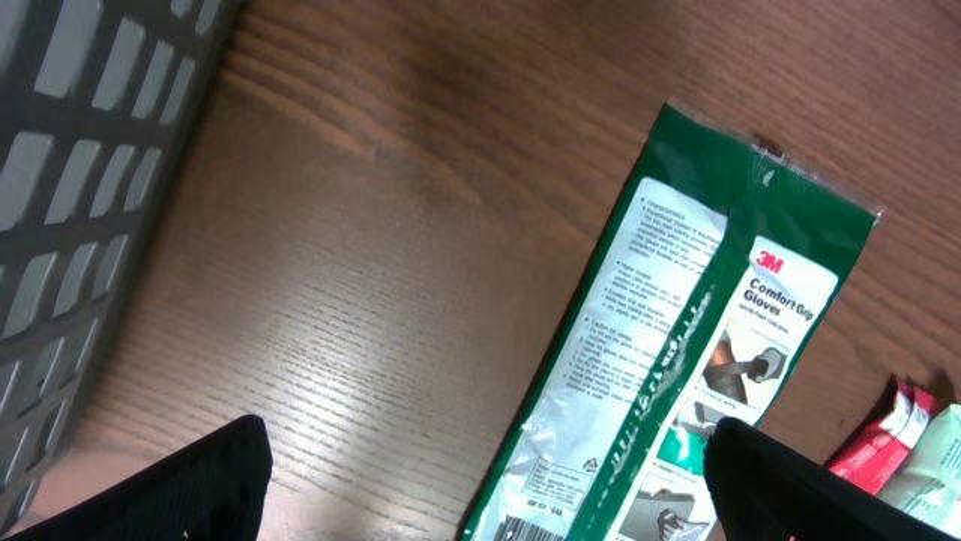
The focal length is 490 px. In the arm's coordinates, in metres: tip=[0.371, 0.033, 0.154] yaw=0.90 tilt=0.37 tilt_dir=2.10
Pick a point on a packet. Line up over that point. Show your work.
Packet: pixel (726, 254)
Where the gripper would land: (439, 301)
Gap right in the picture: about 0.149 m
Gap up in the picture: about 0.026 m
Picture right, in the arm's axes = (cos(yaw), sin(yaw)) = (cos(0.90), sin(0.90)) = (0.622, 0.783)
Picture up, in the arm's axes = (-sin(yaw), cos(yaw)) = (-0.783, 0.622)
Move = gap right * picture right + gap up * picture up = 0.149 * (0.622, 0.783) + 0.026 * (-0.783, 0.622) = (0.072, 0.133) m
Goal = tip + move = (0.371, 0.033) + (0.072, 0.133) = (0.443, 0.166) m
Distance to move = sqrt(0.072^2 + 0.133^2) = 0.151 m
Lined up before moving (within 0.02 m)? 0.151 >= 0.02, so no
